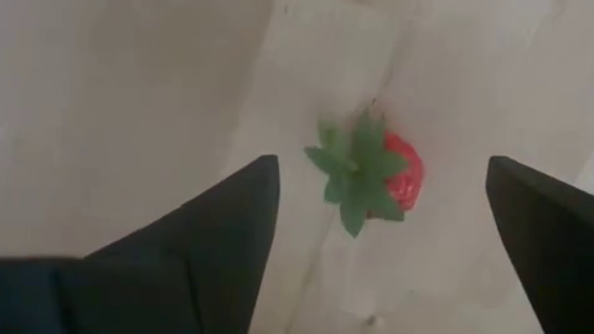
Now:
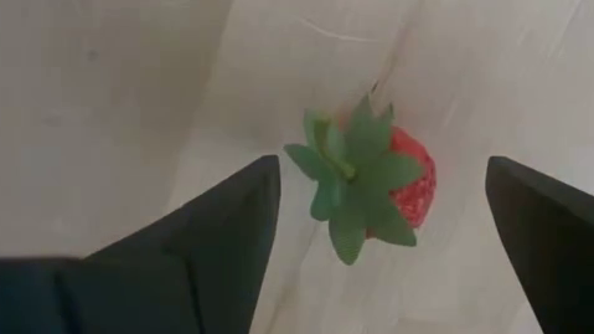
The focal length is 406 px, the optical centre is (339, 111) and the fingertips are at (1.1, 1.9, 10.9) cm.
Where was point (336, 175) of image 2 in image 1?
[343, 169]
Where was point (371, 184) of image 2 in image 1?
[370, 176]
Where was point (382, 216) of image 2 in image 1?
[379, 201]
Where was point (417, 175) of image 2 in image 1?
[406, 168]
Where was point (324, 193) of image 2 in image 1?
[334, 183]
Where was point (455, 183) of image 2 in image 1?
[444, 173]
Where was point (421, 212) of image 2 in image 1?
[411, 197]
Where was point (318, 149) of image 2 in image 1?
[327, 149]
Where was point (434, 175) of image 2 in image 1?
[422, 168]
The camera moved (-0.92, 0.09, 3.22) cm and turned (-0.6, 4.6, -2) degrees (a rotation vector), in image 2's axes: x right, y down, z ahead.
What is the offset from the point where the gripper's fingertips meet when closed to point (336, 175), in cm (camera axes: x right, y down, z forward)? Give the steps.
In image 1: (343, 169)
Lens distortion: small
Corrected for the turn = (343, 169) rotated by (0.6, -4.6, 2) degrees = (308, 164)
Parallax in x = 308 - 336 = -28 px
Pixels from centre = 308 - 339 = -31 px
Depth = (focal length * move right - pixels from centre * move ahead) / parallax = (406 * (-0.92) - (-31) * 3.22) / (-28) = (-373.52 - (-99.82)) / (-28) = -273.7 / (-28) = 9.8 cm
Right of the camera = (x - centre x) * depth / focal length = (336 - 339) * 9.8 / 406 = -0.1 cm
Down from the camera = (y - centre y) * depth / focal length = (175 - 111) * 9.8 / 406 = 1.5 cm
From the fingertips = (right, down, depth) - fingertips = (-0.1, 1.5, 9.8) - (1.1, 1.9, 10.9) = (-1.2, -0.4, -1.1) cm
Between the fingers? yes
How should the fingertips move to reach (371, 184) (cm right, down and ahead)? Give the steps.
In image 1: (370, 176)
Lens distortion: small
Corrected for the turn = (370, 176) rotated by (0.6, -4.6, 2) degrees = (335, 172)
Parallax in x = 335 - 371 = -36 px
Pixels from centre = 335 - 339 = -4 px
Depth = (focal length * move right - pixels from centre * move ahead) / parallax = (406 * (-0.92) - (-4) * 3.22) / (-36) = (-373.52 - (-12.88)) / (-36) = -360.64 / (-36) = 10.0 cm
Right of the camera = (x - centre x) * depth / focal length = (371 - 339) * 10.0 / 406 = 0.8 cm
Down from the camera = (y - centre y) * depth / focal length = (184 - 111) * 10.0 / 406 = 1.8 cm
From the fingertips = (right, down, depth) - fingertips = (0.8, 1.8, 10.0) - (1.1, 1.9, 10.9) = (-0.3, -0.1, -0.9) cm
Between the fingers? yes
